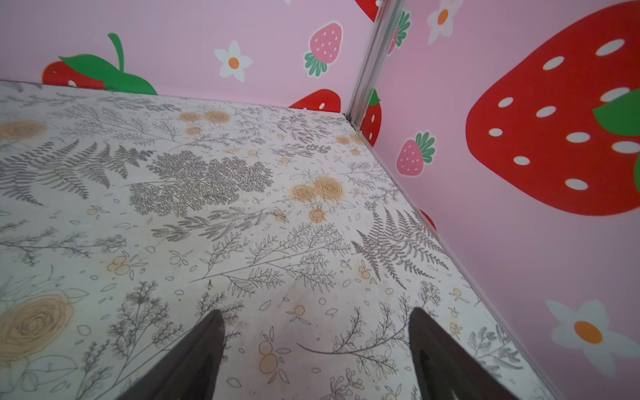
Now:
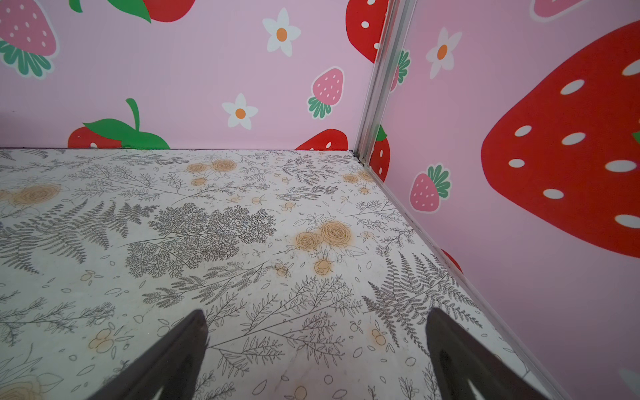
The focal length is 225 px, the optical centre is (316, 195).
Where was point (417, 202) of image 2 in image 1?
[402, 167]
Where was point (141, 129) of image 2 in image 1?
[126, 70]
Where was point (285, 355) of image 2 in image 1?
[285, 283]
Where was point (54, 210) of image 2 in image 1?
[44, 147]
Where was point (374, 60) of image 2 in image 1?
[374, 19]
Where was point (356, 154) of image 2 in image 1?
[348, 117]
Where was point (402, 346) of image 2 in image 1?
[383, 280]
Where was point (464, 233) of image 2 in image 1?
[441, 195]
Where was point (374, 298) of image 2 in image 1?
[362, 243]
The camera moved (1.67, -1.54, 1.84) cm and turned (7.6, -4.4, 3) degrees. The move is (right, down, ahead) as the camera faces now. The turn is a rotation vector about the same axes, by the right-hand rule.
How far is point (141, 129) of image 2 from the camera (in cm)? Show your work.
Same point in image 1: (126, 70)
Lens distortion: small, but non-square pixels can throw off triangulation
Depth by eye ≈ 39.8 cm
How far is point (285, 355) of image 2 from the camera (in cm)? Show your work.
Same point in image 1: (285, 283)
Lens distortion: small, but non-square pixels can throw off triangulation
Depth by eye ≈ 17.7 cm
